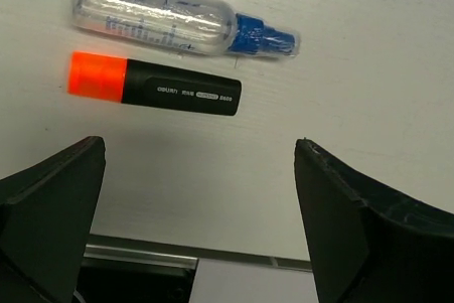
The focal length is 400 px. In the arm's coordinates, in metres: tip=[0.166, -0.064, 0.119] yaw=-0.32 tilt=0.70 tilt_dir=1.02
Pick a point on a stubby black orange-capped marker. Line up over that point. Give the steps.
Stubby black orange-capped marker: pixel (115, 79)
Going straight down, the gripper lands at: (174, 97)
Error right in the picture ≈ -0.034 m
Error up in the picture ≈ 0.013 m
Picture right, in the arm's axes = (cos(yaw), sin(yaw)) = (cos(-0.32), sin(-0.32)) = (0.949, -0.315)
Picture up, in the arm's axes = (-sin(yaw), cos(yaw)) = (0.315, 0.949)
Move = error right × picture right + error up × picture up = -0.034 × (0.949, -0.315) + 0.013 × (0.315, 0.949) = (-0.028, 0.023) m
Goal = tip + move = (0.166, -0.064) + (-0.028, 0.023) = (0.138, -0.041) m
Length of the move = √((-0.028)² + 0.023²) = 0.036 m
Already lined up (within 0.02 m)? 0.036 ≥ 0.02, so no
